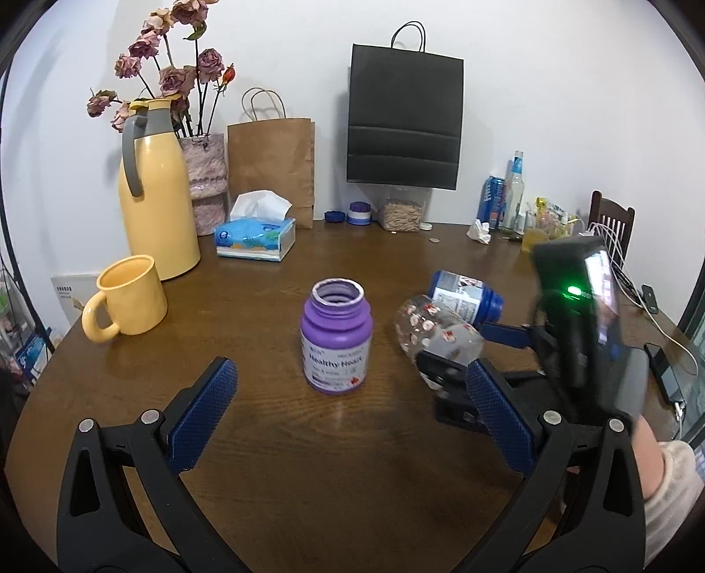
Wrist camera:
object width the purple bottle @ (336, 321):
2.2 inches
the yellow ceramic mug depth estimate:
9.9 inches
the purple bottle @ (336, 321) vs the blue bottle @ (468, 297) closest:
The purple bottle
